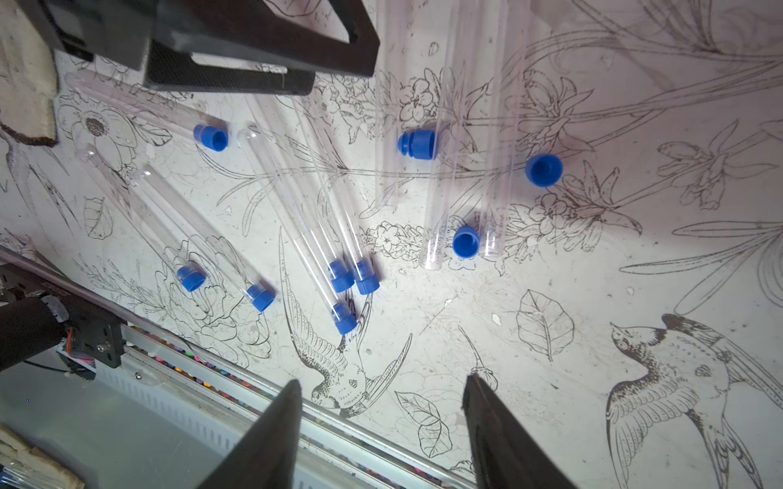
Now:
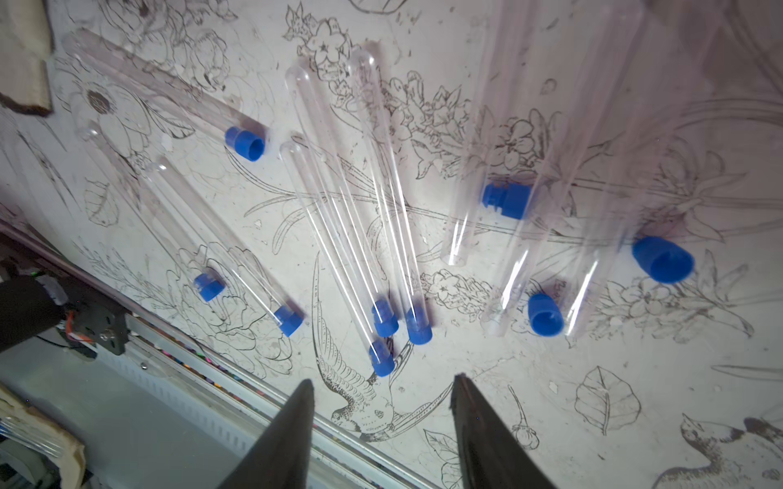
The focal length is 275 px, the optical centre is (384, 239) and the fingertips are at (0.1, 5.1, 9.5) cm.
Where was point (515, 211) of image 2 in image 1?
[424, 152]
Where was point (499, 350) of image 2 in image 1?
[443, 291]
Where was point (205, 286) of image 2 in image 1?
[186, 276]
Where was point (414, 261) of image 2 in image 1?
[359, 219]
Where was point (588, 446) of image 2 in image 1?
[540, 376]
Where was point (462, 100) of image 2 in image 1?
[374, 71]
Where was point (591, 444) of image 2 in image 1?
[542, 374]
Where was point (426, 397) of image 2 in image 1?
[391, 355]
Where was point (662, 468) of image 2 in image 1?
[609, 385]
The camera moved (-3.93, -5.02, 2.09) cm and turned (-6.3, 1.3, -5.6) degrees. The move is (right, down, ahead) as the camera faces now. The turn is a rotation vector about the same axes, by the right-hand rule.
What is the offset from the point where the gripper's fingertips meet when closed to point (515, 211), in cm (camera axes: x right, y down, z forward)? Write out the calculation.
In image 1: (424, 152)
Lens distortion: small
Without the rotation = (424, 152) rotated by (6.3, -1.3, 5.6) degrees = (429, 122)
Disparity in y = 122 − 211 = -89 px
Pixels from centre = 122 − 239 = -117 px
Depth = (focal length × move down − pixels from centre × move ahead) ÷ disparity = (275 × (-5.02) − (-117) × 2.09) ÷ (-89) = (-1380.5 − (-244.53)) ÷ (-89) = -1135.97 ÷ (-89) = 12.8 cm
Right of the camera = (x − centre x) × depth ÷ focal length = (515 − 384) × 12.8 ÷ 275 = 6.1 cm
Down from the camera = (y − centre y) × depth ÷ focal length = (211 − 239) × 12.8 ÷ 275 = -1.3 cm
Offset = (right, down, depth) − fingertips = (6.1, -1.3, 12.8) − (0.1, 5.1, 9.5) = (6.0, -6.4, 3.3) cm
Between the fingers? no
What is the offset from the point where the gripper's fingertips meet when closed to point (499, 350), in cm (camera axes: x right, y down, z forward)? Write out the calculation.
In image 1: (443, 291)
Lens distortion: small
Without the rotation = (443, 291) rotated by (6.3, -1.3, 5.6) degrees = (432, 265)
Disparity in y = 265 − 350 = -85 px
Pixels from centre = 265 − 239 = 26 px
Depth = (focal length × move down − pixels from centre × move ahead) ÷ disparity = (275 × (-5.02) − 26 × 2.09) ÷ (-85) = (-1380.5 − 54.34) ÷ (-85) = -1434.84 ÷ (-85) = 16.9 cm
Right of the camera ≈ 7.0 cm
Down from the camera ≈ 6.3 cm
Offset = (right, down, depth) − fingertips = (7.0, 6.3, 16.9) − (0.1, 5.1, 9.5) = (6.9, 1.2, 7.4) cm
Between the fingers? no
